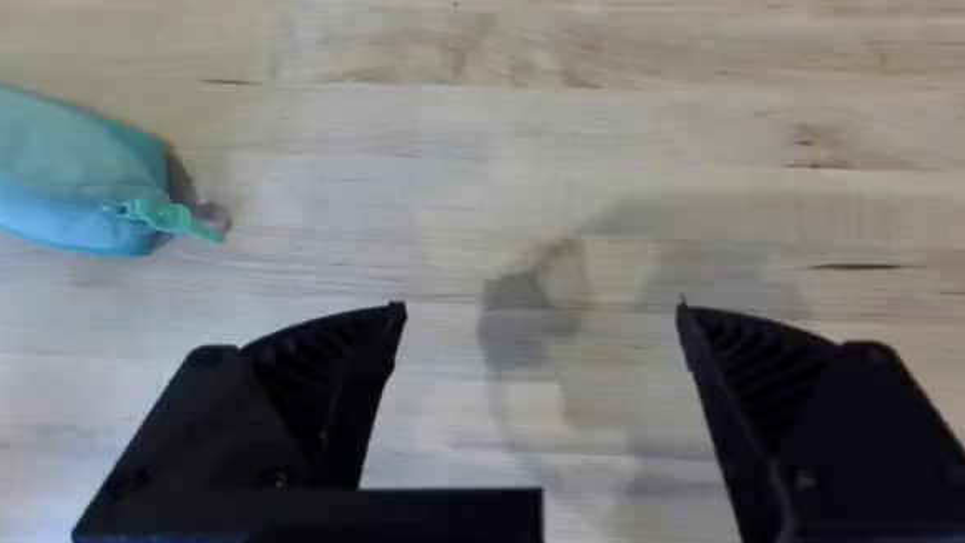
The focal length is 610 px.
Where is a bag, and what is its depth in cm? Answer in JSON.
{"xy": [83, 175], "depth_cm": 32.4}
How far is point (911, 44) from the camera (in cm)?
35.9
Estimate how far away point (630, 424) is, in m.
0.371
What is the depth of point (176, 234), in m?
0.391
